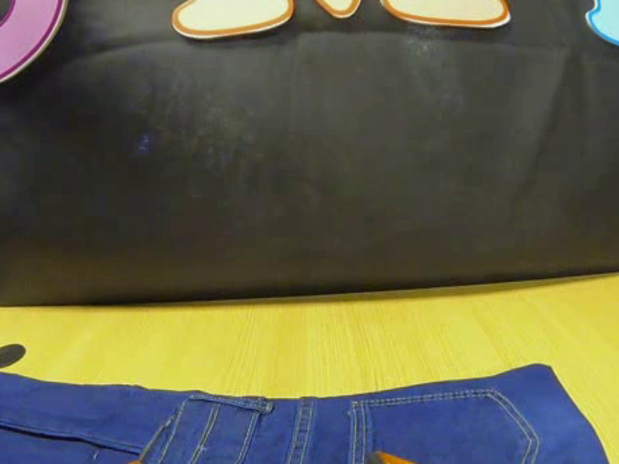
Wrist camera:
What's the depth of the black cloth wall at (258,174) in this frame? Tell me briefly.
The camera is separated from the black cloth wall at (258,174) by 45.8 cm.
what is distance of the spot at pixel (595,344) to the camera
Tell me briefly.
The camera sees the spot at pixel (595,344) at a depth of 36.6 cm.
Give the depth of the spot at pixel (541,73) relative to the camera. Tell me briefly.
The camera is separated from the spot at pixel (541,73) by 41.9 cm.
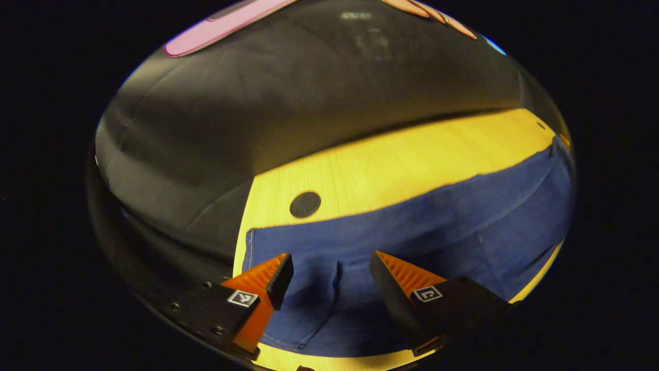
What's the depth of the spot at pixel (401,269) in this frame? Tell me briefly.
The camera is separated from the spot at pixel (401,269) by 9.7 cm.
what is distance of the spot at pixel (428,283) to the camera
Tell me briefly.
The camera sees the spot at pixel (428,283) at a depth of 7.4 cm.
Give the depth of the spot at pixel (261,268) relative to the camera. Tell me briefly.
The camera is separated from the spot at pixel (261,268) by 10.6 cm.
